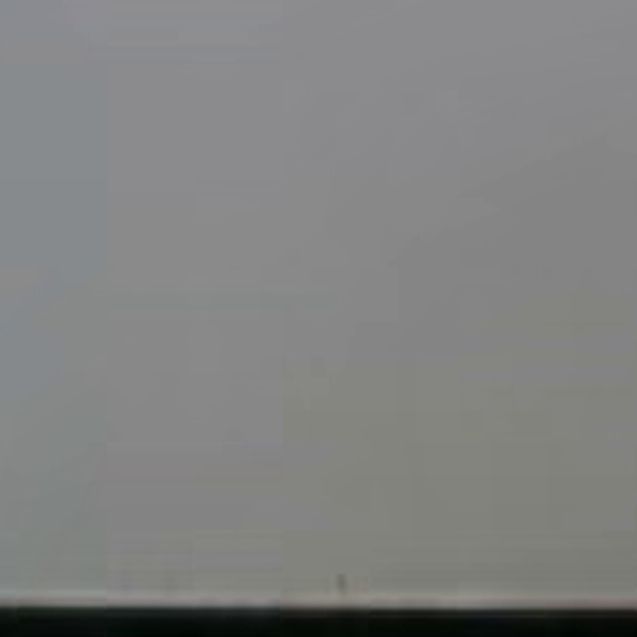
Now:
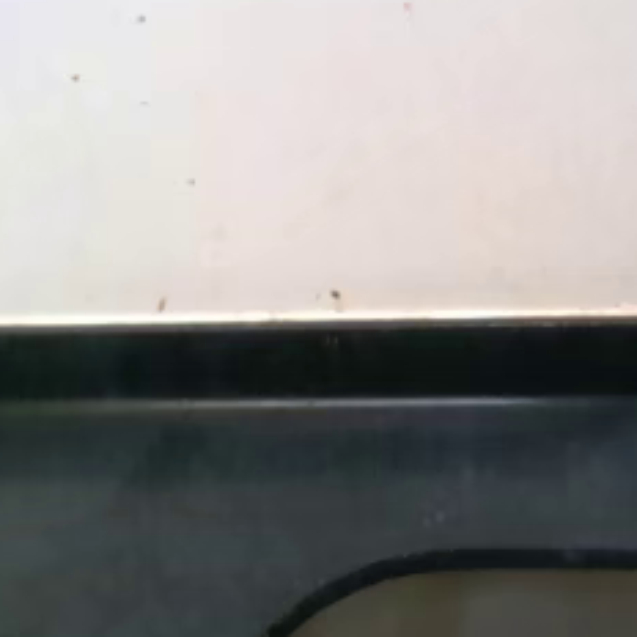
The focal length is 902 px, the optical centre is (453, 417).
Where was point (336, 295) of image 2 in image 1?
[342, 580]
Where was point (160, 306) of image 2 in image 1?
[169, 587]
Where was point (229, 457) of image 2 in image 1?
out of view
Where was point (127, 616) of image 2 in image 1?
out of view
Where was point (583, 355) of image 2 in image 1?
out of view
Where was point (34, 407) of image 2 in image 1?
out of view
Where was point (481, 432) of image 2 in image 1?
out of view
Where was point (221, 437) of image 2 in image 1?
out of view
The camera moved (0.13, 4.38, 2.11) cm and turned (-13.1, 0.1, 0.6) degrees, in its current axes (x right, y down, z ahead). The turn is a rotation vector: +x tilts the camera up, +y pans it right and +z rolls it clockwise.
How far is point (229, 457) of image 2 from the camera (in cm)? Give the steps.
Match in image 1: out of view, so can't triangulate
Depth ≈ 45.8 cm
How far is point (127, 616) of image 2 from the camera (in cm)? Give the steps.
Match in image 1: out of view, so can't triangulate
Depth ≈ 35.3 cm
